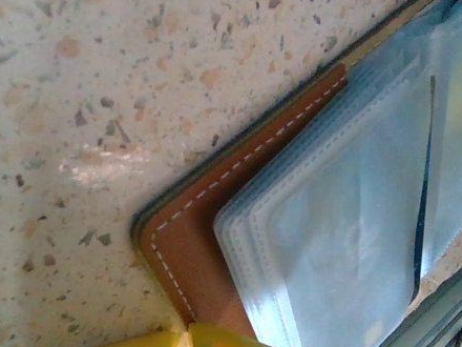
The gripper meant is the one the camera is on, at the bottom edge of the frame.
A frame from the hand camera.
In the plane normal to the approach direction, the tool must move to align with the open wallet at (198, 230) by 0.1 inches to the right and 1.3 inches up.
